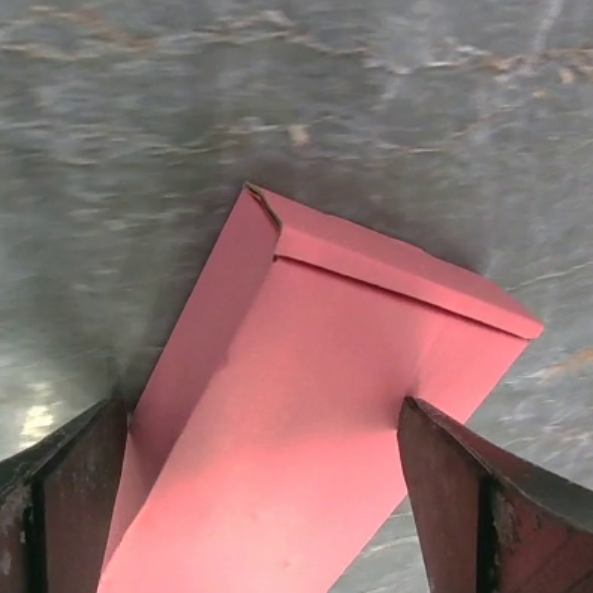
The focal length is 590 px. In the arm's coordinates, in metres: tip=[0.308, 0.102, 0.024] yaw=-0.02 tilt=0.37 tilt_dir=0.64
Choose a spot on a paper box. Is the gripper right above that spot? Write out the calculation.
Paper box: pixel (316, 369)
Going straight down, the gripper lands at: (259, 410)
Offset right in the image ≈ 0.010 m
Offset up in the image ≈ 0.020 m
Image right, in the arm's axes = (cos(yaw), sin(yaw)) = (cos(-0.02), sin(-0.02)) = (1.000, -0.020)
Image up, in the arm's axes = (-sin(yaw), cos(yaw)) = (0.020, 1.000)
Move = offset right * image right + offset up * image up = 0.010 * (1.000, -0.020) + 0.020 * (0.020, 1.000) = (0.010, 0.020) m
New position = tip + move = (0.308, 0.102) + (0.010, 0.020) = (0.318, 0.122) m
Length of the move = sqrt(0.010^2 + 0.020^2) = 0.022 m
Lined up (within 0.02 m)? 0.022 >= 0.02, so no
